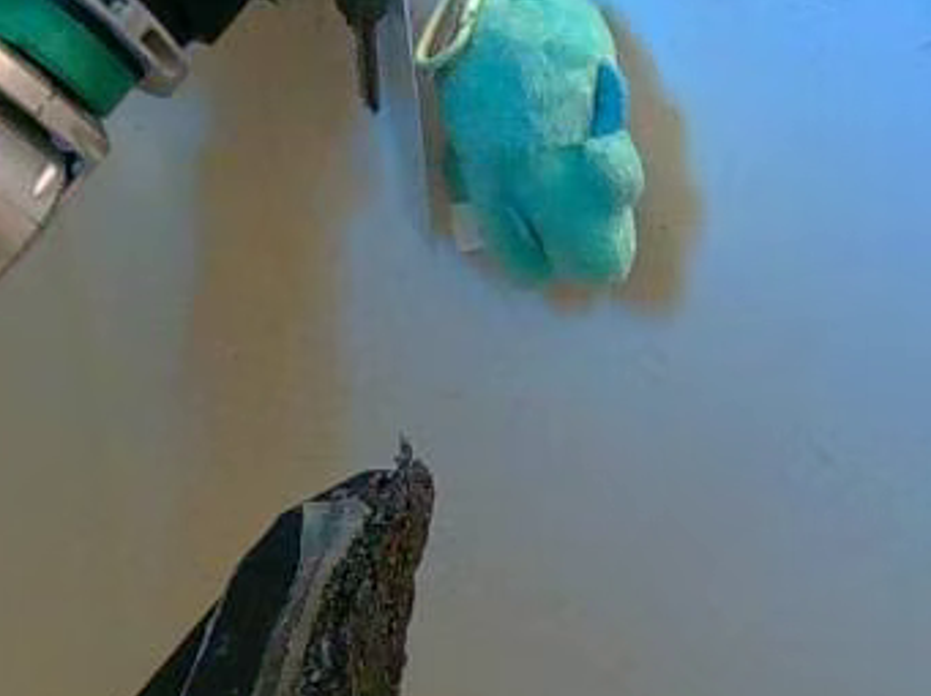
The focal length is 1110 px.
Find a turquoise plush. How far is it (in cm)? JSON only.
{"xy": [536, 96], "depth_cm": 32.5}
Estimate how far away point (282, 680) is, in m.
0.078
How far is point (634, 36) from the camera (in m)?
0.334
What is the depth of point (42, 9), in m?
0.288
